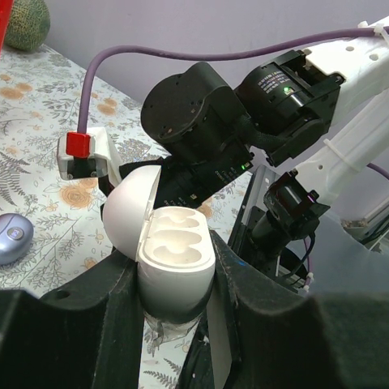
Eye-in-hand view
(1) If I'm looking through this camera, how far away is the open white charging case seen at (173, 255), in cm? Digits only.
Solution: 9.5
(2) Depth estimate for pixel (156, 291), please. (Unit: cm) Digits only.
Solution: 8.9
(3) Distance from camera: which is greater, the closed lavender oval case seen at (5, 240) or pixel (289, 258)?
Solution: pixel (289, 258)
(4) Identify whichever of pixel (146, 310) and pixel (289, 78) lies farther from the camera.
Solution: pixel (289, 78)
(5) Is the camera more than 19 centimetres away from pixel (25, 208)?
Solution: yes
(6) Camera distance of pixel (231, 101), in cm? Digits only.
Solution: 24.2
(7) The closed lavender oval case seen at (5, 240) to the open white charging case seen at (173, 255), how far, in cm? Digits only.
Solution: 30.5
